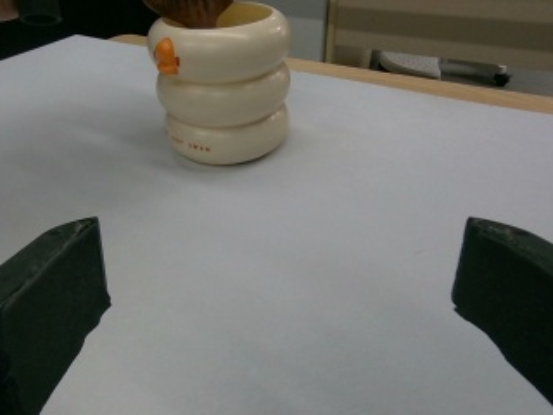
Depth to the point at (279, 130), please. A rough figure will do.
Maybe 12 in.
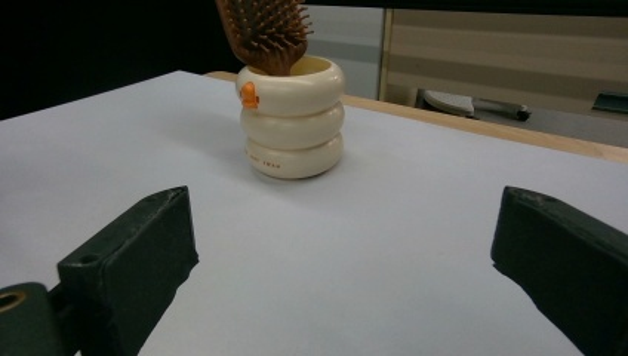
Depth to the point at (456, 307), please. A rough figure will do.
Maybe 8 in.
